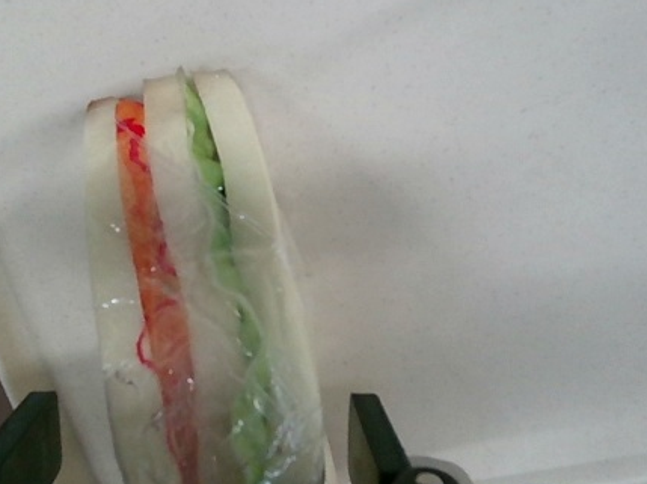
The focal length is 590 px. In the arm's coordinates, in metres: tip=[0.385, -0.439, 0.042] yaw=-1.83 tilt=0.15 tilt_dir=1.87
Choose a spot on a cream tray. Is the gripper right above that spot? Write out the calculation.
Cream tray: at (490, 124)
Spot straight below the gripper: (208, 409)
Gap right in the image ≈ 0.079 m
Gap up in the image ≈ 0.076 m
Image right, in the arm's axes = (cos(yaw), sin(yaw)) = (cos(-1.83), sin(-1.83)) = (-0.256, -0.967)
Image up, in the arm's axes = (-sin(yaw), cos(yaw)) = (0.967, -0.256)
Move = gap right × image right + gap up × image up = 0.079 × (-0.256, -0.967) + 0.076 × (0.967, -0.256) = (0.053, -0.096) m
Goal = tip + move = (0.385, -0.439) + (0.053, -0.096) = (0.438, -0.535) m
Length of the move = √(0.053² + (-0.096)²) = 0.110 m
Lined up (within 0.02 m)? 0.110 ≥ 0.02, so no
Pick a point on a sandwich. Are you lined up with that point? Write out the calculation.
Sandwich: at (195, 349)
Spot straight below the gripper: (208, 409)
Gap right in the image ≈ 0.000 m
Gap up in the image ≈ 0.027 m
Image right, in the arm's axes = (cos(yaw), sin(yaw)) = (cos(-1.83), sin(-1.83)) = (-0.256, -0.967)
Image up, in the arm's axes = (-sin(yaw), cos(yaw)) = (0.967, -0.256)
Move = gap right × image right + gap up × image up = 0.000 × (-0.256, -0.967) + 0.027 × (0.967, -0.256) = (0.026, -0.007) m
Goal = tip + move = (0.385, -0.439) + (0.026, -0.007) = (0.411, -0.446) m
Length of the move = √(0.026² + (-0.007)²) = 0.027 m
Lined up (within 0.02 m)? 0.027 ≥ 0.02, so no
